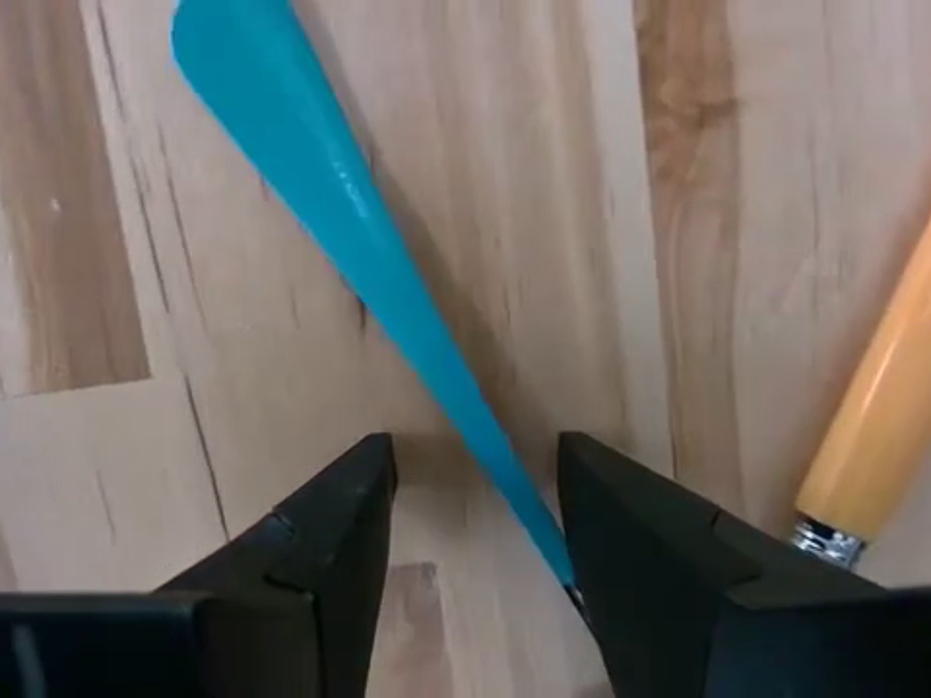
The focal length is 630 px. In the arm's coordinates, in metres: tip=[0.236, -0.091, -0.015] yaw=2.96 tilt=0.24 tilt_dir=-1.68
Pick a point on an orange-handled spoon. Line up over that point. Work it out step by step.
Orange-handled spoon: pixel (920, 332)
Going straight down, the gripper lands at: (479, 463)
Offset right in the image ~ 0.069 m
Offset up in the image ~ 0.024 m
Image right, in the arm's axes = (cos(yaw), sin(yaw)) = (cos(2.96), sin(2.96)) = (-0.984, 0.181)
Image up, in the arm's axes = (-sin(yaw), cos(yaw)) = (-0.181, -0.984)
Move = offset right * image right + offset up * image up = 0.069 * (-0.984, 0.181) + 0.024 * (-0.181, -0.984) = (-0.072, -0.011) m
Target = tip + move = (0.236, -0.091) + (-0.072, -0.011) = (0.164, -0.102) m
Distance to move = sqrt((-0.072)**2 + (-0.011)**2) = 0.073 m
Lined up already (within 0.02 m)? 0.073 >= 0.02, so no
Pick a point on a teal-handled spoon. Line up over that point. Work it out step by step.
Teal-handled spoon: pixel (340, 194)
Going straight down, the gripper lands at: (479, 463)
Offset right in the image ~ -0.023 m
Offset up in the image ~ 0.046 m
Image right, in the arm's axes = (cos(yaw), sin(yaw)) = (cos(2.96), sin(2.96)) = (-0.984, 0.181)
Image up, in the arm's axes = (-sin(yaw), cos(yaw)) = (-0.181, -0.984)
Move = offset right * image right + offset up * image up = -0.023 * (-0.984, 0.181) + 0.046 * (-0.181, -0.984) = (0.014, -0.049) m
Target = tip + move = (0.236, -0.091) + (0.014, -0.049) = (0.250, -0.140) m
Distance to move = sqrt(0.014**2 + (-0.049)**2) = 0.051 m
Lined up already (within 0.02 m)? 0.051 >= 0.02, so no
